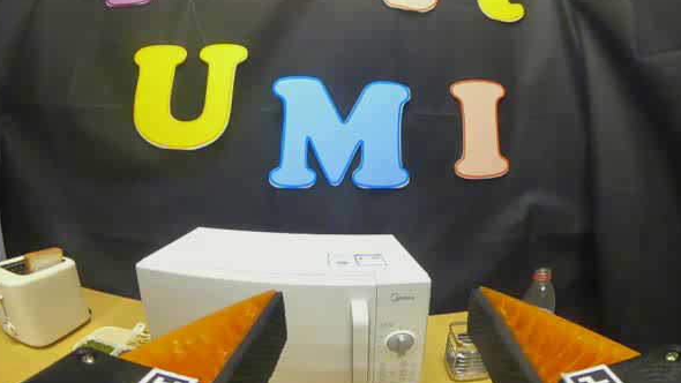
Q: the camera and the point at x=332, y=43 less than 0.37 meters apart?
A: no
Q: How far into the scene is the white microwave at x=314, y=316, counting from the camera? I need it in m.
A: 0.463 meters
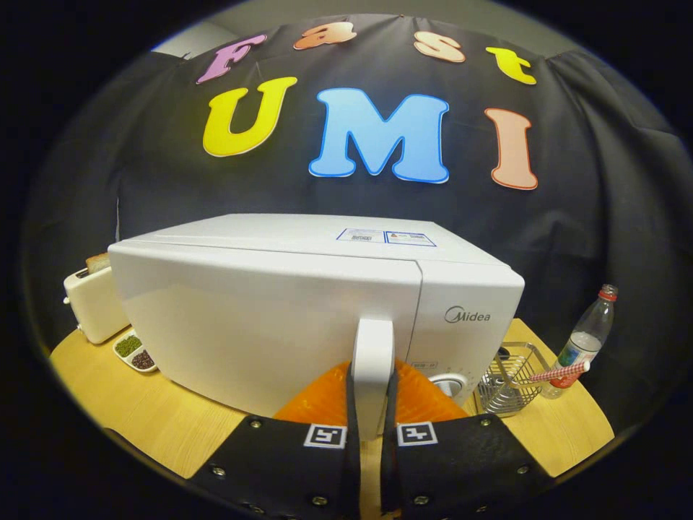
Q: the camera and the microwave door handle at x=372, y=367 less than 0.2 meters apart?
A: yes
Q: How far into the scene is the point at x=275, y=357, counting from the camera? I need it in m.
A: 0.145 meters
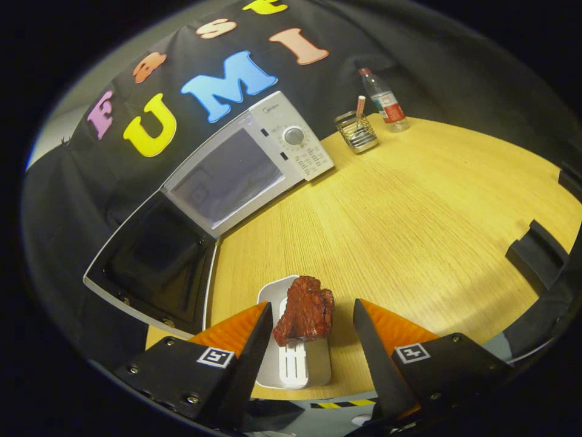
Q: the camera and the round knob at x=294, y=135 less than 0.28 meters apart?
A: no
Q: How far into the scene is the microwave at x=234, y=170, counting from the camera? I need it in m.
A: 0.453 meters
